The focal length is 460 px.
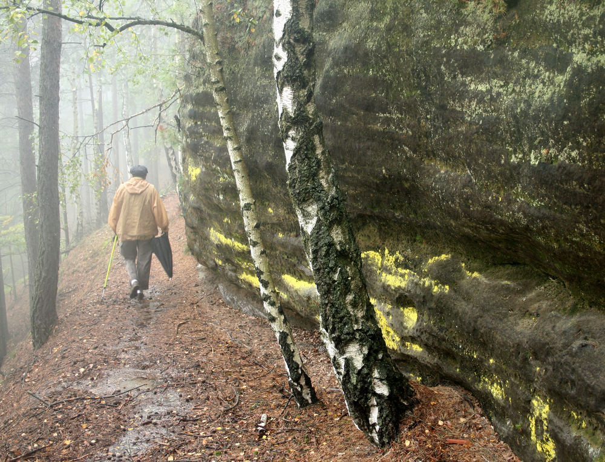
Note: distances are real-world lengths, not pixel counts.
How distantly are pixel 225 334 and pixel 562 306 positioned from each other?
5.54 meters

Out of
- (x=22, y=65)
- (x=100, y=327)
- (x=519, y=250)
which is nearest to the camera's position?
(x=519, y=250)

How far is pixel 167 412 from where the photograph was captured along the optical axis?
18.2 ft

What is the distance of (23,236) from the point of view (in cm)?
2520

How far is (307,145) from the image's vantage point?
4105 millimetres

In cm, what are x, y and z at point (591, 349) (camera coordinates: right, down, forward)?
(203, 83, 323)

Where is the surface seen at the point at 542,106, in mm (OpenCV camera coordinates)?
(1788, -924, 3424)

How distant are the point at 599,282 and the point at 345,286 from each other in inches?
75.0

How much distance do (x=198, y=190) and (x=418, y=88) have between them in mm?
5822

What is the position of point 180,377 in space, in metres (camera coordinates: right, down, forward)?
(-1.69, 2.03, 6.38)

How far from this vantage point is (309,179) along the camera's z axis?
407 centimetres

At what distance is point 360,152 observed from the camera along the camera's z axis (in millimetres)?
5469

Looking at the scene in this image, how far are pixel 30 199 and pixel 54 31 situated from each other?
555 centimetres

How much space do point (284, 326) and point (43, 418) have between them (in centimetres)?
326

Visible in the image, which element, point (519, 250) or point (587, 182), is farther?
point (519, 250)

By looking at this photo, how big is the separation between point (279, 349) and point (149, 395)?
2.00m

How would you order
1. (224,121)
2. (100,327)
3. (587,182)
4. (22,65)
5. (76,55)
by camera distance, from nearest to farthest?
(587,182) → (224,121) → (100,327) → (22,65) → (76,55)

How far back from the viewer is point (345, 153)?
567 centimetres

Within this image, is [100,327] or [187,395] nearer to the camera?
[187,395]

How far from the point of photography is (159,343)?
7602mm

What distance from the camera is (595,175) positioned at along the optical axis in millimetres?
3104

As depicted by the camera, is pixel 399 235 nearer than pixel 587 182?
No

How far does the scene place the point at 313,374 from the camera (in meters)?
6.11
